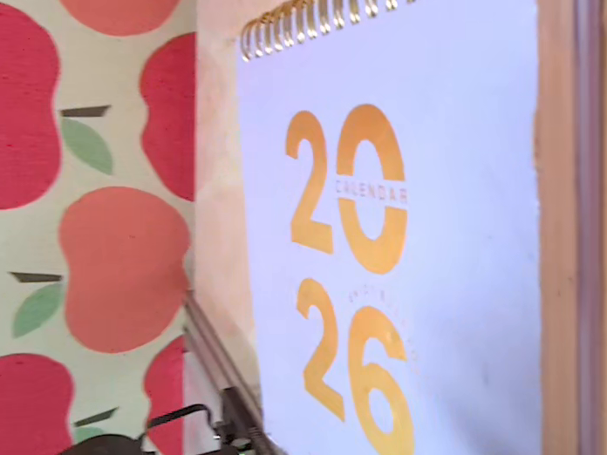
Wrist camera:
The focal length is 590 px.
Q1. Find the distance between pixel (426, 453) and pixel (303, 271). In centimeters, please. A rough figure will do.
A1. 7 cm

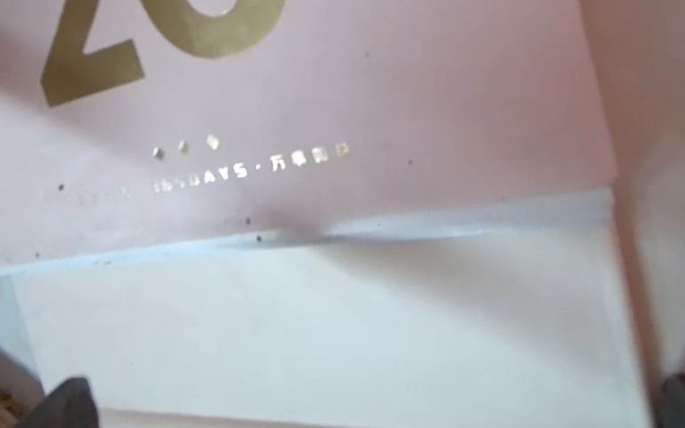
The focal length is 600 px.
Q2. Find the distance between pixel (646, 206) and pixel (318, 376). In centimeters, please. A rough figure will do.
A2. 7 cm

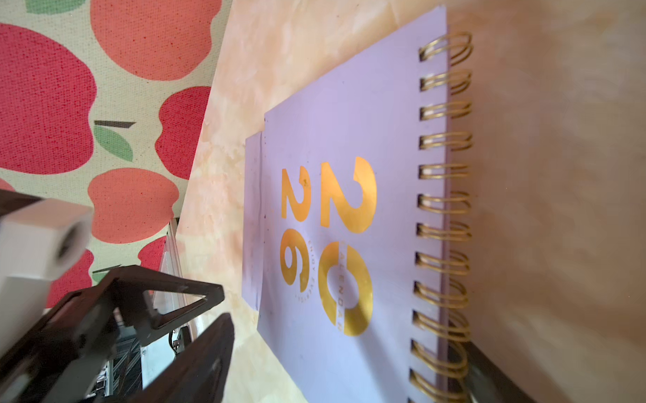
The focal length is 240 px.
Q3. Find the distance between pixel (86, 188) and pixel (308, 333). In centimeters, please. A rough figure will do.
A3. 46 cm

